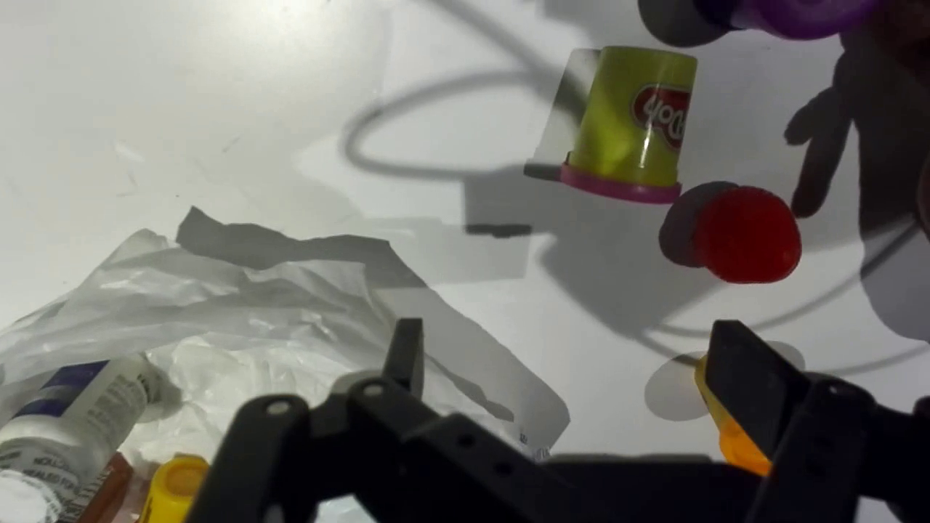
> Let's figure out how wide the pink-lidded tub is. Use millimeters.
40 mm
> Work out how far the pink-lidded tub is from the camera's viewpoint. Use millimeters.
206 mm
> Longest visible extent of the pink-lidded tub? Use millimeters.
57 mm
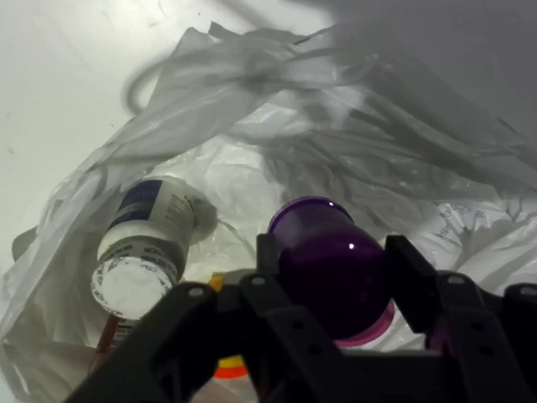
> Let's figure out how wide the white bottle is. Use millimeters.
46 mm
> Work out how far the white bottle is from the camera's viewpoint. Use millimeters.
201 mm
